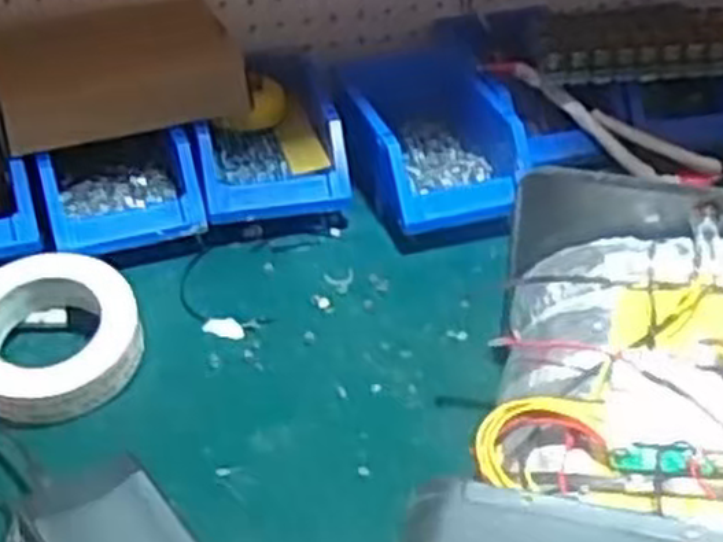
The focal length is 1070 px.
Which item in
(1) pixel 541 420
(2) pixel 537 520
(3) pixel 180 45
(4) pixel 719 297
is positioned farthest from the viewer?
(3) pixel 180 45

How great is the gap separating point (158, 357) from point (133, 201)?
0.513 feet

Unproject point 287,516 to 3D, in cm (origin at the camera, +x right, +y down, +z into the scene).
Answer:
(-4.4, 14.5, 63.3)

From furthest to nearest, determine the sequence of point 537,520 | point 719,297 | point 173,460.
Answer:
1. point 173,460
2. point 719,297
3. point 537,520

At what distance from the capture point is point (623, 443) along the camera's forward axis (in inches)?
19.62

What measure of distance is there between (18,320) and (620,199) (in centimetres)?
40.3

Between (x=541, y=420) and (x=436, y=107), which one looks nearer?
(x=541, y=420)

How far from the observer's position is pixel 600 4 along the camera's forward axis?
1.046 meters

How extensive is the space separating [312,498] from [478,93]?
1.323 ft

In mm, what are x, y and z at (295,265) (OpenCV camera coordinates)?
(-50, -4, 817)

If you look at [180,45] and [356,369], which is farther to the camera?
[180,45]

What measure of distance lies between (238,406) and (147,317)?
0.340 ft

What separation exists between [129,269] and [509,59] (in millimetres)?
369

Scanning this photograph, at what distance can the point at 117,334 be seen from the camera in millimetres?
700

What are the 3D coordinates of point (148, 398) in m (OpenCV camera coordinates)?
(-0.140, 0.084, 0.702)

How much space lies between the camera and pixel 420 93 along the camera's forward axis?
91.0cm

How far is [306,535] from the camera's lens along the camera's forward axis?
0.621 m

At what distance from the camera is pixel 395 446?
681 millimetres

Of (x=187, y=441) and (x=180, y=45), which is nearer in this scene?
(x=187, y=441)

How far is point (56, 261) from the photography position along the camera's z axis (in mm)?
727

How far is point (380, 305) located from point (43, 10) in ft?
1.181

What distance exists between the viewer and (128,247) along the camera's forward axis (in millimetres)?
799

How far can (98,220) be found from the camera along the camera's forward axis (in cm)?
79.3
